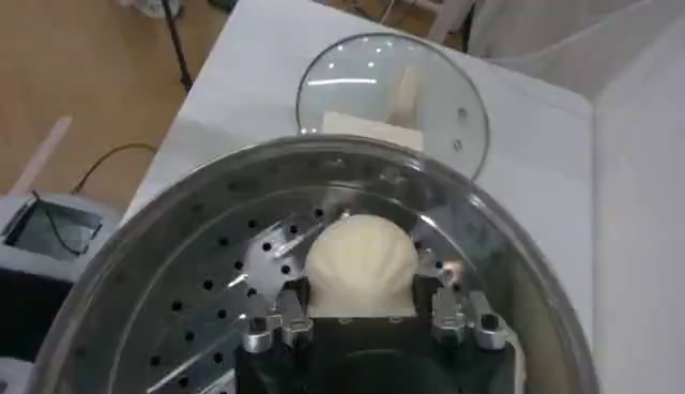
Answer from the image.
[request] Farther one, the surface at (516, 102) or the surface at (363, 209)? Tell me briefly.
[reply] My answer is the surface at (516, 102).
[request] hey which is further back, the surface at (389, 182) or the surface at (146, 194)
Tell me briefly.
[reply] That would be the surface at (146, 194).
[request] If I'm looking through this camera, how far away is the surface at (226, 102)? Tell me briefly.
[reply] Looks like 488 mm.
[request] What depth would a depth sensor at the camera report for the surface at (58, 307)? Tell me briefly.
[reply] About 763 mm from the camera.
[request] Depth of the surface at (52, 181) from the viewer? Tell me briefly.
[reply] 1149 mm, roughly.
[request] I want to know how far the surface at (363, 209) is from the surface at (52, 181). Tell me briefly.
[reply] That's roughly 1317 mm.
